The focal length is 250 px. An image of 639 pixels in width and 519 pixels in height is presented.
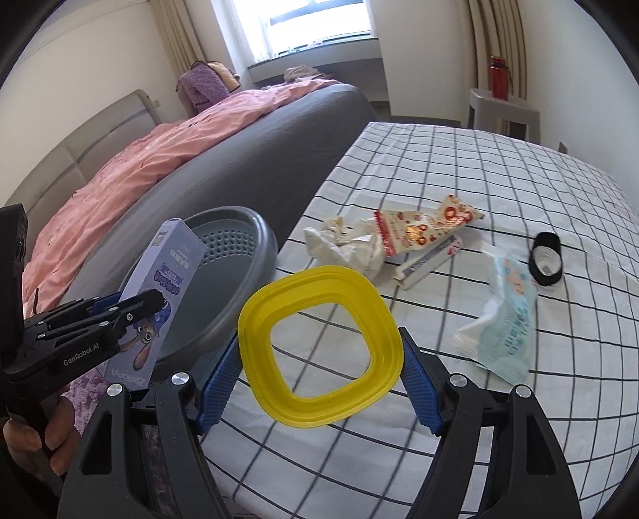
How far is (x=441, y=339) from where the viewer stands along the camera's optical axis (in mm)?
172

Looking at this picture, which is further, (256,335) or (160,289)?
(160,289)

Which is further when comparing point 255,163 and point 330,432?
point 255,163

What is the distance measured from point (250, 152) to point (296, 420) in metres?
0.585

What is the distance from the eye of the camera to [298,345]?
0.643 feet

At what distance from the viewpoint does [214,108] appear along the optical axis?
1.014 m

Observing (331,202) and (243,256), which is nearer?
(331,202)

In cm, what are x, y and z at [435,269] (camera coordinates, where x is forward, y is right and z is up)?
(21.6, 11.0, -0.2)

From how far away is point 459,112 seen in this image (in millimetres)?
1363

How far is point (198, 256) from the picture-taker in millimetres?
206

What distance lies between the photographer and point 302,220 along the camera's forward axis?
0.293m

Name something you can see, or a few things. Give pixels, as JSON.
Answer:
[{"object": "yellow ring", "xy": [319, 351]}]

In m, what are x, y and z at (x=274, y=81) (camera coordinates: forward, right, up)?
(1.959, -0.460, 1.917)

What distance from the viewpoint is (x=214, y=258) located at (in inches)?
15.94

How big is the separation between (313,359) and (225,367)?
0.112m

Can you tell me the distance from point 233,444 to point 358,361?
12.0cm

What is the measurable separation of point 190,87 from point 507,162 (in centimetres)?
203.7

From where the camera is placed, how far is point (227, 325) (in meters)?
0.199
